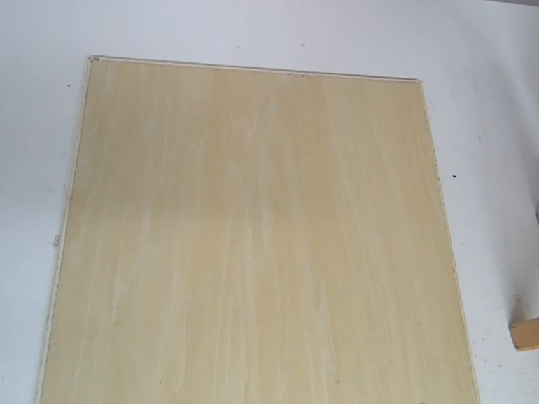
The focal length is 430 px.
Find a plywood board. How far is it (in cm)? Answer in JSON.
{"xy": [256, 296], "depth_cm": 30.4}
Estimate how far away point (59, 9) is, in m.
0.38
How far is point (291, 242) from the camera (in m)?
0.32
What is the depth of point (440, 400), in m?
0.30
